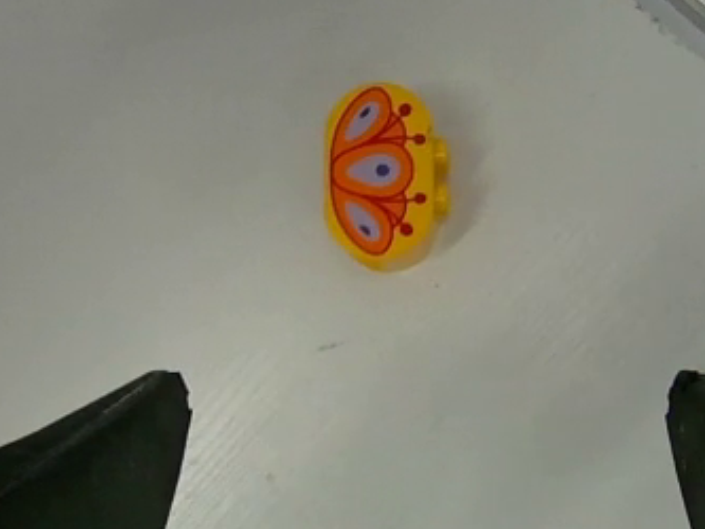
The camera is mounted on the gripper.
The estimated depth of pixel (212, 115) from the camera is 333 mm.
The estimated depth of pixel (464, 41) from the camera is 322 mm.
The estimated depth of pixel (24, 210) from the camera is 339 mm.
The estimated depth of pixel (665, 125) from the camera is 305 mm.
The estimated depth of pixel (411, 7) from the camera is 327 mm.
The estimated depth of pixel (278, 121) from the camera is 328 mm.
